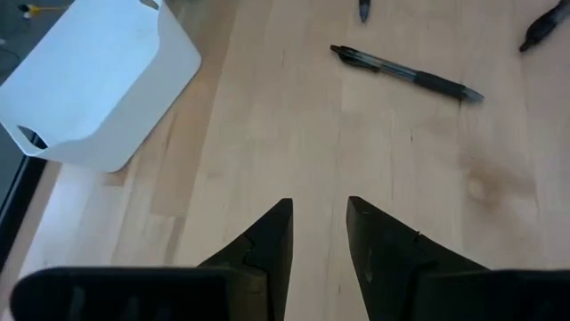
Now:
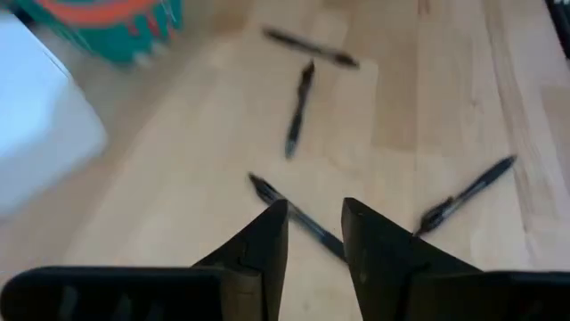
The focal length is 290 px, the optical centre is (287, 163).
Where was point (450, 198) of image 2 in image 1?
[565, 0]
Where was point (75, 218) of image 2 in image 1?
[197, 122]
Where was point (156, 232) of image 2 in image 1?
[262, 115]
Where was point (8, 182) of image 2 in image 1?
[144, 101]
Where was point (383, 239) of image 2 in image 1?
on the gripper
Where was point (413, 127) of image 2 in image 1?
out of view
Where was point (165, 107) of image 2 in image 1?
[238, 18]
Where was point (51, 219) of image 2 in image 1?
[180, 127]
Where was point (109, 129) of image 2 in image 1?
[199, 51]
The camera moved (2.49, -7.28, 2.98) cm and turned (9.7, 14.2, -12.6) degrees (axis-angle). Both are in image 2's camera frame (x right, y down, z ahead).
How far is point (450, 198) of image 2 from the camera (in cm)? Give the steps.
Match in image 1: (565, 0)
Lens distortion: small
Corrected for the turn = (565, 0) rotated by (-9.7, -14.2, 12.6) degrees = (458, 123)
Disparity in y = 123 - 198 = -75 px
Pixels from centre = 123 - 163 = -40 px
Depth = (focal length * move down - pixels from centre * move ahead) / disparity = (290 * (-7.28) - (-40) * 2.98) / (-75) = (-2111.2 - (-119.2)) / (-75) = -1992 / (-75) = 26.6 cm
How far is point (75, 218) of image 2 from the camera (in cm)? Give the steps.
Match in image 1: (197, 122)
Lens distortion: small
Corrected for the turn = (197, 122) rotated by (-9.7, -14.2, 12.6) degrees = (120, 141)
Disparity in y = 141 - 218 = -77 px
Pixels from centre = 141 - 163 = -22 px
Depth = (focal length * move down - pixels from centre * move ahead) / disparity = (290 * (-7.28) - (-22) * 2.98) / (-77) = (-2111.2 - (-65.56)) / (-77) = -2045.64 / (-77) = 26.6 cm
